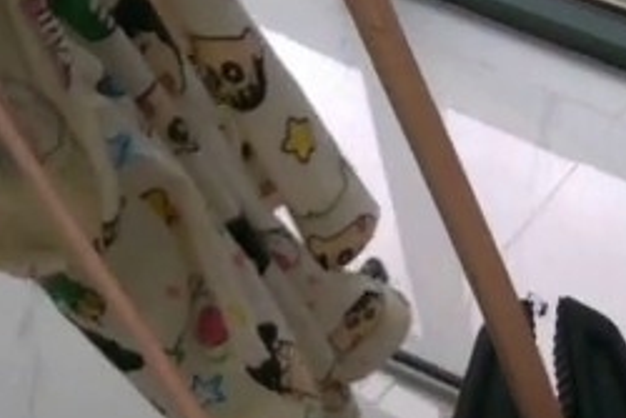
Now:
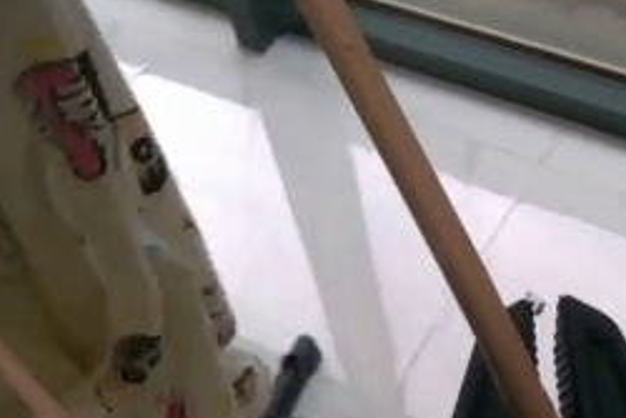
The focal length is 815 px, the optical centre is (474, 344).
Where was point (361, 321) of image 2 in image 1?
[430, 252]
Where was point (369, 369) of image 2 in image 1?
[432, 295]
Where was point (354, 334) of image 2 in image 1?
[422, 262]
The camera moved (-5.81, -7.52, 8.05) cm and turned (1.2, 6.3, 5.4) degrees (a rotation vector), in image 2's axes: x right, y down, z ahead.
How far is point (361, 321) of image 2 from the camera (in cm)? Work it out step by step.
In image 1: (430, 252)
Lens distortion: small
Corrected for the turn = (430, 252) rotated by (-1.2, -6.3, -5.4) degrees = (332, 277)
Shift in y = 277 - 321 = -44 px
Pixels from centre = 277 - 344 = -67 px
Depth = (focal length * move down - pixels from centre * move ahead) / shift = (815 * (-7.52) - (-67) * 8.05) / (-44) = (-6128.8 - (-539.35)) / (-44) = -5589.45 / (-44) = 127.0 cm
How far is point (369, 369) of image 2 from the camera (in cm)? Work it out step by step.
In image 1: (432, 295)
Lens distortion: small
Corrected for the turn = (432, 295) rotated by (-1.2, -6.3, -5.4) degrees = (338, 320)
Shift in y = 320 - 369 = -49 px
Pixels from centre = 320 - 344 = -24 px
Depth = (focal length * move down - pixels from centre * move ahead) / shift = (815 * (-7.52) - (-24) * 8.05) / (-49) = (-6128.8 - (-193.2)) / (-49) = -5935.6 / (-49) = 121.1 cm
